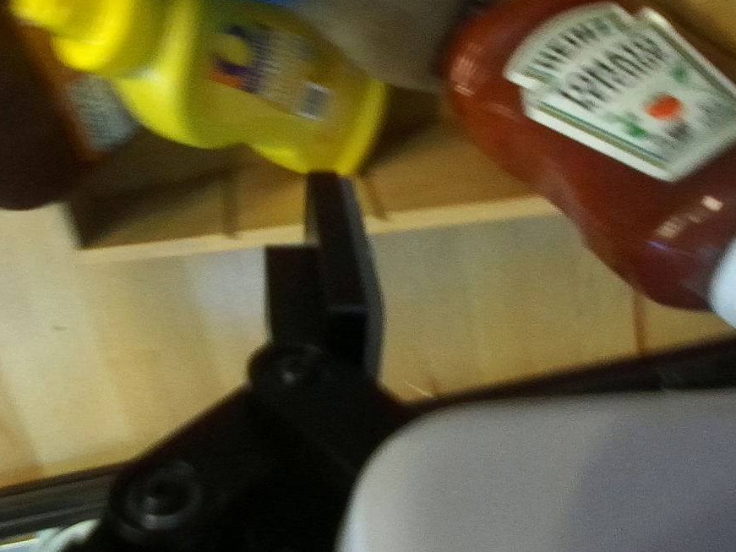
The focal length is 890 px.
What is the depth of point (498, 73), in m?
0.305
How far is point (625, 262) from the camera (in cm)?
27.1
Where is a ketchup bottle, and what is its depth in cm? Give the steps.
Location: (690, 161)
Edge pixels: (601, 258), (727, 55)
Apparent size = sqrt((727 - 601)^2 + (258 - 55)^2) = 239 px
True size ≈ 7.5 cm
Depth = focal length * true size / apparent size = 890 * 7.5 / 239 = 27.9 cm
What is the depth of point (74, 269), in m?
0.455
